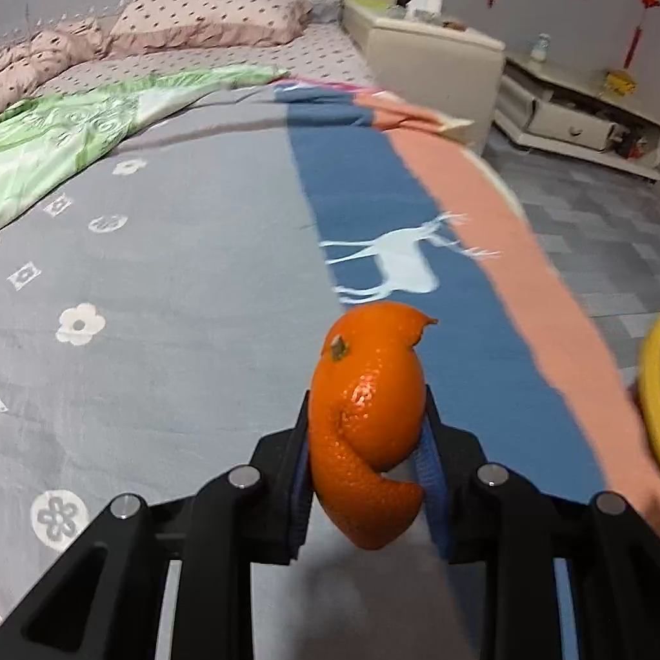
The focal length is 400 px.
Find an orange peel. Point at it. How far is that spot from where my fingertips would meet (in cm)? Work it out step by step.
Where the fingertips would meet: at (364, 408), depth ≈ 13.1 cm
Orange peel: at (366, 420), depth ≈ 8.6 cm
Ahead = object depth − fingertip depth = 8.6 − 13.1 = -4.5 cm
Right of the fingertips ≈ 0.1 cm
Down from the fingertips ≈ -0.9 cm
Distance = √(ahead² + right² + down²) = √((-4.5)² + 0.1² + (-0.9)²) = 4.6 cm
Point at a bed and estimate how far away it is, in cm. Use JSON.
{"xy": [140, 265], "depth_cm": 32.1}
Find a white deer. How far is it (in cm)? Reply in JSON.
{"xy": [398, 265], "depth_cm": 33.9}
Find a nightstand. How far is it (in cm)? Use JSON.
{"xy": [430, 52], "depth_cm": 102.3}
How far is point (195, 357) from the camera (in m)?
0.268
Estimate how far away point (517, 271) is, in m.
0.357
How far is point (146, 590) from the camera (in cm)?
5.1
